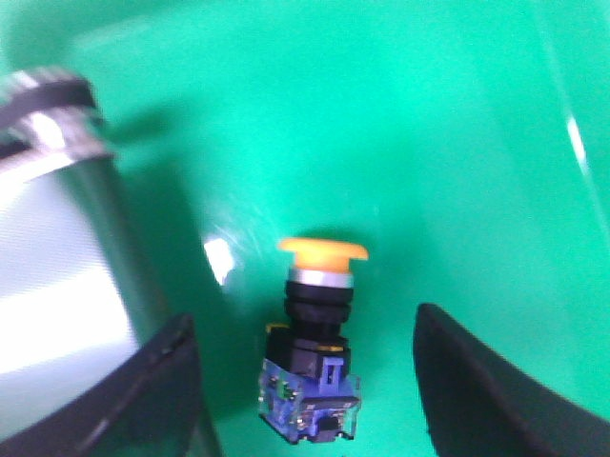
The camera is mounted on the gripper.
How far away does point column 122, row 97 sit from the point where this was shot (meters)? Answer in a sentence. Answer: Point column 122, row 97 appears at a camera distance of 0.212 meters.
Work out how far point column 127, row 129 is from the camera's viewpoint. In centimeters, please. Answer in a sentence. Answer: From the viewpoint of this photo, point column 127, row 129 is 21.1 centimeters away.
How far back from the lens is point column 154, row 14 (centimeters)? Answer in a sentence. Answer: Seen from the camera, point column 154, row 14 lies at a depth of 21.0 centimeters.
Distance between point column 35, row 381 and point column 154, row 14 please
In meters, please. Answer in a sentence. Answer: Point column 154, row 14 lies at a distance from point column 35, row 381 of about 0.156 meters.
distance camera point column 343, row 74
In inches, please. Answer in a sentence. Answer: Point column 343, row 74 is at a depth of 8.7 inches.
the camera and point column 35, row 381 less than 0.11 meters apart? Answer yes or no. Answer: No
